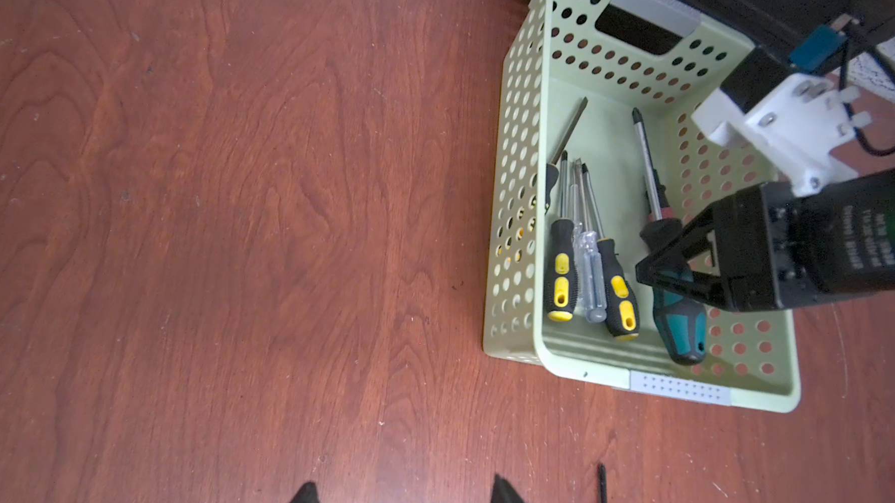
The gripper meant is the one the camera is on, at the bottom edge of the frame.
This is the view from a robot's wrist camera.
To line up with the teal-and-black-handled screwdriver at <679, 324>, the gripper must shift right.
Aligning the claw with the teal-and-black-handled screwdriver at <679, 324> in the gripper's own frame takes 214 mm right and 52 mm down.
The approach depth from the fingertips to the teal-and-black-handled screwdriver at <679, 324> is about 166 mm.
